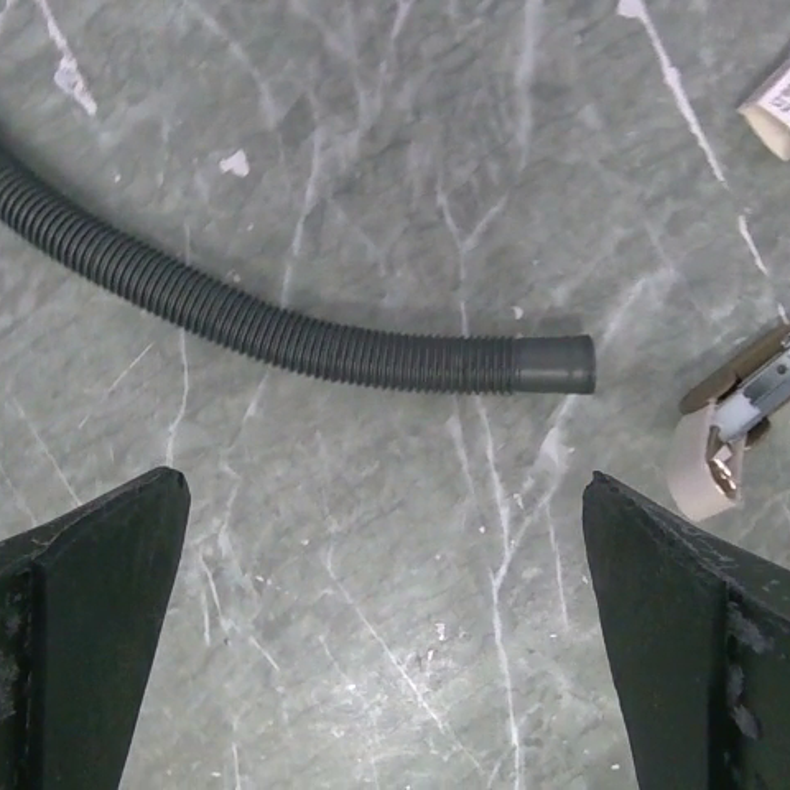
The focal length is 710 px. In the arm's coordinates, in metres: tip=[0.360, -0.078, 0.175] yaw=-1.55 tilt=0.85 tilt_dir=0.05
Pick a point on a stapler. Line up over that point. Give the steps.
Stapler: pixel (749, 415)
Spot straight below the gripper: (412, 427)
Error right in the image ≈ 0.136 m
Error up in the image ≈ 0.008 m
Image right, in the arm's axes = (cos(yaw), sin(yaw)) = (cos(-1.55), sin(-1.55)) = (0.021, -1.000)
Image up, in the arm's axes = (-sin(yaw), cos(yaw)) = (1.000, 0.021)
Move = error right × image right + error up × image up = 0.136 × (0.021, -1.000) + 0.008 × (1.000, 0.021) = (0.011, -0.136) m
Goal = tip + move = (0.360, -0.078) + (0.011, -0.136) = (0.371, -0.214) m
Length of the move = √(0.011² + (-0.136)²) = 0.136 m
Lined up before the move (within 0.02 m)? 0.136 ≥ 0.02, so no
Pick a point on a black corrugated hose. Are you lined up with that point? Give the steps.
Black corrugated hose: pixel (209, 315)
Spot straight below the gripper: (412, 427)
Error right in the image ≈ -0.081 m
Error up in the image ≈ 0.046 m
Image right, in the arm's axes = (cos(yaw), sin(yaw)) = (cos(-1.55), sin(-1.55)) = (0.021, -1.000)
Image up, in the arm's axes = (-sin(yaw), cos(yaw)) = (1.000, 0.021)
Move = error right × image right + error up × image up = -0.081 × (0.021, -1.000) + 0.046 × (1.000, 0.021) = (0.044, 0.082) m
Goal = tip + move = (0.360, -0.078) + (0.044, 0.082) = (0.404, 0.004) m
Length of the move = √(0.044² + 0.082²) = 0.093 m
Lined up (within 0.02 m)? 0.093 ≥ 0.02, so no
